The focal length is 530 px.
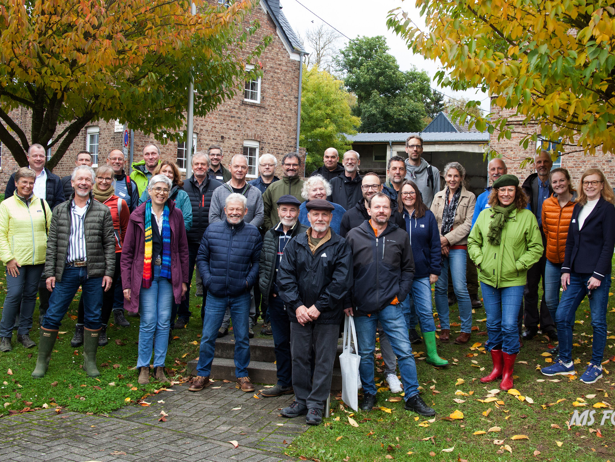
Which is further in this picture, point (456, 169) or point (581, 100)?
point (456, 169)

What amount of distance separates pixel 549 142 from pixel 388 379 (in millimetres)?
3885

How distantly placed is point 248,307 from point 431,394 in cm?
206

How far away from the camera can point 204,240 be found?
18.4 ft

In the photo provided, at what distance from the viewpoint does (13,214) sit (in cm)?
607

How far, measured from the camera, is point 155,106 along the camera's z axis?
33.2ft

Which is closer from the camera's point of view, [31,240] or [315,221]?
[315,221]

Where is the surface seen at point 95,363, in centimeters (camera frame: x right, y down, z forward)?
(-235, 146, 592)

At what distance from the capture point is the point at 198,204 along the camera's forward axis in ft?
23.6

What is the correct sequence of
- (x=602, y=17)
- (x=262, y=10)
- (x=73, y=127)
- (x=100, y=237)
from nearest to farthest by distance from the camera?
(x=602, y=17) < (x=100, y=237) < (x=73, y=127) < (x=262, y=10)

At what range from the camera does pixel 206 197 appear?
7184mm

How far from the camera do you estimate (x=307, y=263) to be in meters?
4.91

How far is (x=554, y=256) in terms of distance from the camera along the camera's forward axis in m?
5.93

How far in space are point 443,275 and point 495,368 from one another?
144 centimetres

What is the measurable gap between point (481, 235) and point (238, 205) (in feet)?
8.52

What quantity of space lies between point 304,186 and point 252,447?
2.67 m

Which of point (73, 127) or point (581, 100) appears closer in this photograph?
point (581, 100)

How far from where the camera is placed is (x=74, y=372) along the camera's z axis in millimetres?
5862

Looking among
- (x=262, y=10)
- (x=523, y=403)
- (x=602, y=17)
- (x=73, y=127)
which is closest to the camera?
(x=602, y=17)

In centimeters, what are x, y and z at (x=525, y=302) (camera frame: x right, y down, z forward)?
(271, 88, 657)

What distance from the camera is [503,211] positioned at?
5446 millimetres

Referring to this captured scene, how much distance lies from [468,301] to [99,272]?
4.29 metres

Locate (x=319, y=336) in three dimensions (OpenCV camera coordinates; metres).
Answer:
(0.11, 0.97, 4.92)
